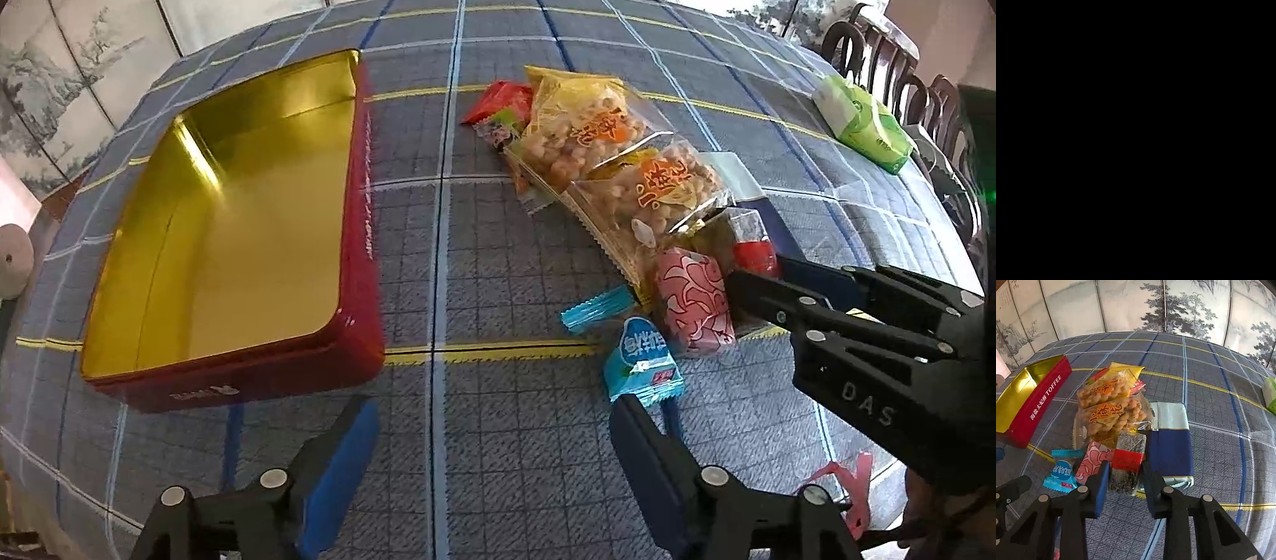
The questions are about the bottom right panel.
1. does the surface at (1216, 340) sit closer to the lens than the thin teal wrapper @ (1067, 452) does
no
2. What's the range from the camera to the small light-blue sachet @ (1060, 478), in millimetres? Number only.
117
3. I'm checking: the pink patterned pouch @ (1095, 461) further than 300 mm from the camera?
no
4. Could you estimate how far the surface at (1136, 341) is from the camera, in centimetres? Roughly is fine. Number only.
39
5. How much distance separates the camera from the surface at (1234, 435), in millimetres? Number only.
164
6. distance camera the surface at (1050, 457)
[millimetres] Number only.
154
